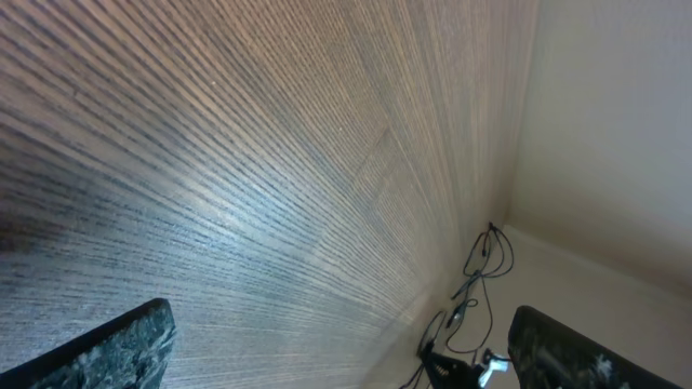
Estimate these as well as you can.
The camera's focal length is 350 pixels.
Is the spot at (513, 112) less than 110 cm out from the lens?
yes
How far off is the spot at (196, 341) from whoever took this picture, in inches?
5.7 in
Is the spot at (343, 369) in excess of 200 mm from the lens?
yes
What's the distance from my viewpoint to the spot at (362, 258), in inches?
10.1 in
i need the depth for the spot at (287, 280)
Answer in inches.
7.3 in
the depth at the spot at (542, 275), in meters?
0.999 m
